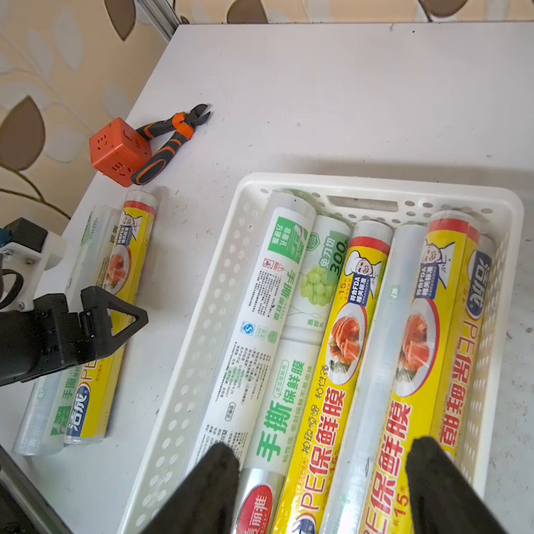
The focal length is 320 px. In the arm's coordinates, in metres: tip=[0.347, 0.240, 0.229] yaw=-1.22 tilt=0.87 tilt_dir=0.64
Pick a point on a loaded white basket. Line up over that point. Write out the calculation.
Loaded white basket: at (207, 306)
Where the gripper would land: (384, 432)
Offset right in the image ≈ -0.160 m
Offset up in the image ≈ 0.100 m
Image right, in the arm's axes = (cos(yaw), sin(yaw)) = (cos(-1.22), sin(-1.22)) = (0.344, -0.939)
Image up, in the arm's axes = (-sin(yaw), cos(yaw)) = (0.939, 0.344)
Move = offset right · image right + offset up · image up = -0.160 · (0.344, -0.939) + 0.100 · (0.939, 0.344) = (0.039, 0.185) m
Goal = tip + move = (0.347, 0.240) + (0.039, 0.185) = (0.386, 0.425) m
Distance to move = √(0.039² + 0.185²) = 0.189 m
Lined up already (within 0.02 m)? 0.189 ≥ 0.02, so no
